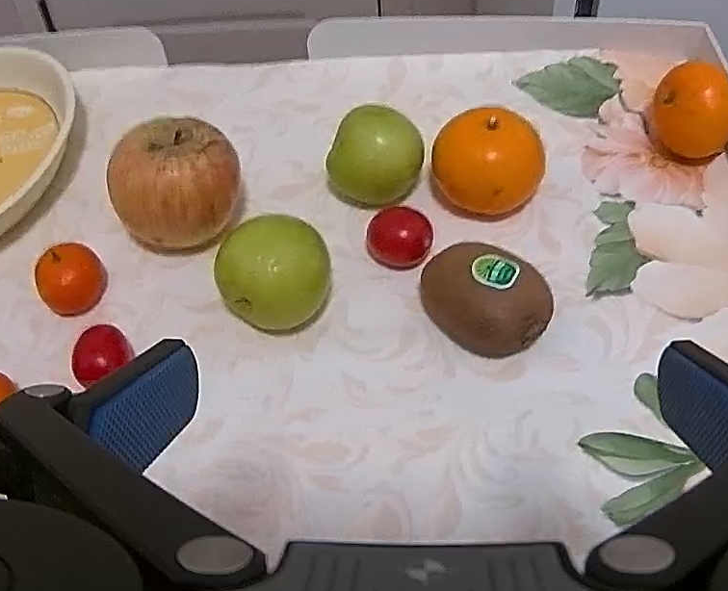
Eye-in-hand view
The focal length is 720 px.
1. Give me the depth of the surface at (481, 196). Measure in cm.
Its depth is about 36.5 cm.
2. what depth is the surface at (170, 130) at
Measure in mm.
The camera is 360 mm from the surface at (170, 130).
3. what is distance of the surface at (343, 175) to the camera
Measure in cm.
About 37.7 cm.
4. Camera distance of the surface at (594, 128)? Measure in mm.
Its depth is about 423 mm.
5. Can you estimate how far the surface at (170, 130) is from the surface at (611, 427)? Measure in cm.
Estimated: 26.4 cm.
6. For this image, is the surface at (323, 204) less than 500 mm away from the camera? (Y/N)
Y
